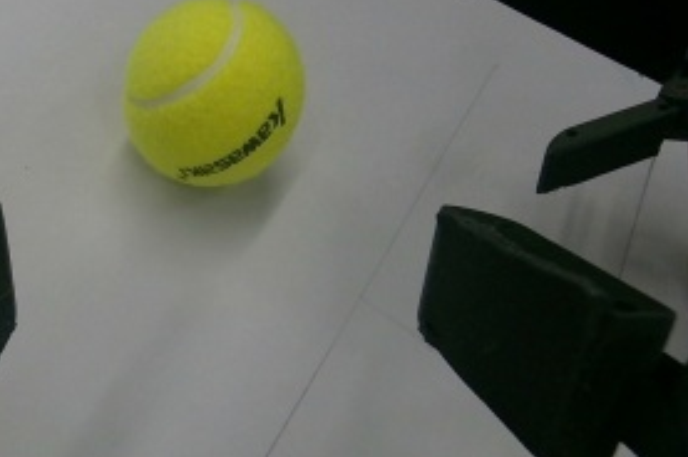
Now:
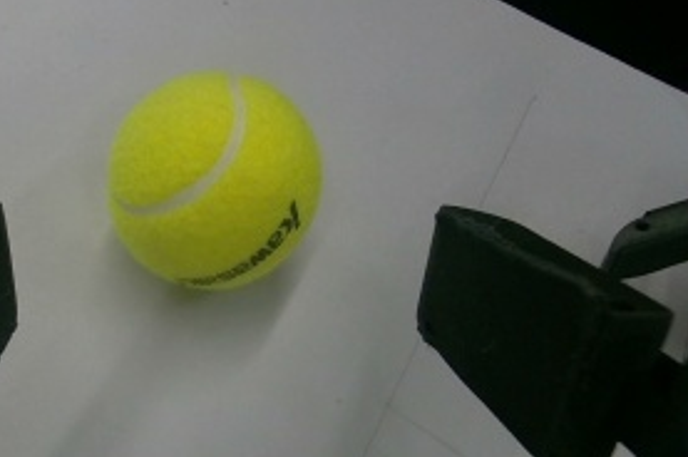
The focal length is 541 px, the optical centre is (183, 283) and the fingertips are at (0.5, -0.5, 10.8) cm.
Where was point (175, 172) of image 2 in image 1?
[182, 65]
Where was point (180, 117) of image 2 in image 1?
[187, 24]
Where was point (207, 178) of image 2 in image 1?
[209, 71]
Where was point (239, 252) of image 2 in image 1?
[234, 136]
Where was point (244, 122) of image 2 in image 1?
[240, 29]
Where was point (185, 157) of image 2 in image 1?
[191, 53]
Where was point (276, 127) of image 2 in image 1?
[266, 35]
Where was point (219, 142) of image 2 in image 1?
[219, 42]
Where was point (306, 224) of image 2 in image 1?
[291, 125]
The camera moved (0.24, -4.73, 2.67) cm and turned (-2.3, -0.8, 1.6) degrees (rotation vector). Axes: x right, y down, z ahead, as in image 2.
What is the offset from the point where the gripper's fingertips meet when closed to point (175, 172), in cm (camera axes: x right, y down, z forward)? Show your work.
Match in image 1: (182, 65)
Lens distortion: small
With the camera's turn undone = (182, 65) rotated by (2.3, 0.8, -1.6) degrees = (183, 39)
Parallax in y = 39 − 172 = -133 px
Pixels from centre = 39 − 283 = -244 px
Depth = (focal length × move down − pixels from centre × move ahead) / parallax = (541 × (-4.73) − (-244) × 2.67) / (-133) = (-2558.93 − (-651.48)) / (-133) = -1907.45 / (-133) = 14.3 cm
Right of the camera = (x − centre x) × depth / focal length = (175 − 183) × 14.3 / 541 = -0.2 cm
Down from the camera = (y − centre y) × depth / focal length = (172 − 283) × 14.3 / 541 = -2.9 cm
Offset = (right, down, depth) − fingertips = (-0.2, -2.9, 14.3) − (0.5, -0.5, 10.8) = (-0.7, -2.4, 3.5) cm
Between the fingers? no
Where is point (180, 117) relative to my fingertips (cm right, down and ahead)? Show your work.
Match in image 1: (187, 24)
Lens distortion: small
With the camera's turn undone = (187, 24) rotated by (2.3, 0.8, -1.6) degrees = (187, -3)
Parallax in y = -3 − 117 = -120 px
Pixels from centre = -3 − 283 = -286 px
Depth = (focal length × move down − pixels from centre × move ahead) / parallax = (541 × (-4.73) − (-286) × 2.67) / (-120) = (-2558.93 − (-763.62)) / (-120) = -1795.31 / (-120) = 15.0 cm
Right of the camera = (x − centre x) × depth / focal length = (180 − 183) × 15.0 / 541 = -0.1 cm
Down from the camera = (y − centre y) × depth / focal length = (117 − 283) × 15.0 / 541 = -4.6 cm
Offset = (right, down, depth) − fingertips = (-0.1, -4.6, 15.0) − (0.5, -0.5, 10.8) = (-0.6, -4.1, 4.2) cm
Between the fingers? no
